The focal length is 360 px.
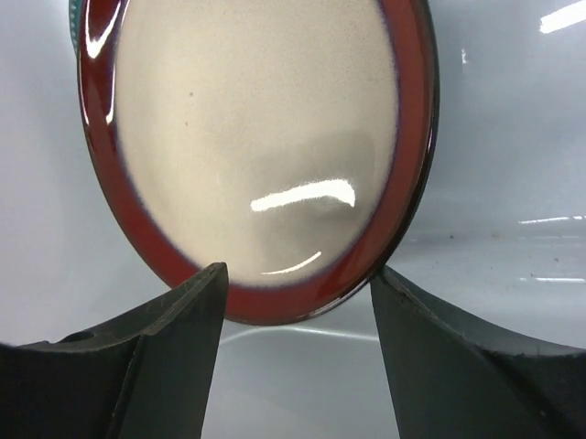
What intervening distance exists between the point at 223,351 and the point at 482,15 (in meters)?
0.288

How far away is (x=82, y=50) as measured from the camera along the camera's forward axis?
19.8cm

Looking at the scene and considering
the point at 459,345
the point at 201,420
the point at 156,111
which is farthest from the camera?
the point at 156,111

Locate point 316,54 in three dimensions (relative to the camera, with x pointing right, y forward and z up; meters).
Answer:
(0.006, 0.144, 0.069)

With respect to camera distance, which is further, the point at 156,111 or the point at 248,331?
the point at 248,331

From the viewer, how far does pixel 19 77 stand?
11.00 inches

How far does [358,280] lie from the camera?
0.140 metres

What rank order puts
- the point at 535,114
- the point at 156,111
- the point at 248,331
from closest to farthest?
the point at 535,114
the point at 156,111
the point at 248,331

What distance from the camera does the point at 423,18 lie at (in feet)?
0.380

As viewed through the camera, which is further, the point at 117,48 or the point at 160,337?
the point at 117,48

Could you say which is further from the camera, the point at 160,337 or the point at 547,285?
the point at 547,285

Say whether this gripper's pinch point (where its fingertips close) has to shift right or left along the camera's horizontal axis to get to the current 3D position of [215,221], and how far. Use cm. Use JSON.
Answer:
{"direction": "left", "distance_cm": 4.3}

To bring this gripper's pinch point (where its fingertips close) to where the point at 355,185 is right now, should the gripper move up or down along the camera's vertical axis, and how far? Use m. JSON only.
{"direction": "up", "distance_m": 0.034}

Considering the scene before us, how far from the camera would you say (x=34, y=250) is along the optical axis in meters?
0.384

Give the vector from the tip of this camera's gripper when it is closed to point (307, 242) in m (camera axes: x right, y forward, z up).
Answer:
(0.005, 0.014, 0.010)

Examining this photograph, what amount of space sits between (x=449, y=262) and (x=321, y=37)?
0.406ft

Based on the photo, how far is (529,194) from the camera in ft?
0.515

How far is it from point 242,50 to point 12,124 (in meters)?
0.270

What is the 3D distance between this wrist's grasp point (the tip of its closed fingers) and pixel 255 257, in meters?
0.037

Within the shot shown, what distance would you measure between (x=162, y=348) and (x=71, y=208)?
0.300 metres

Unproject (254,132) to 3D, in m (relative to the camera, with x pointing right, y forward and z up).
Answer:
(-0.021, 0.167, 0.043)

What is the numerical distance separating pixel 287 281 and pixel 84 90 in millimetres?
161

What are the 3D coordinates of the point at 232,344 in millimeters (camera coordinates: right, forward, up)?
(-56, 297, -98)

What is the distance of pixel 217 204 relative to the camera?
0.187m

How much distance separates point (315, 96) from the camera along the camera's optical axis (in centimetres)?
14.8

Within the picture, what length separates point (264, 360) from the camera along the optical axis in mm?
288

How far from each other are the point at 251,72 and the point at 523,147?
0.122 m
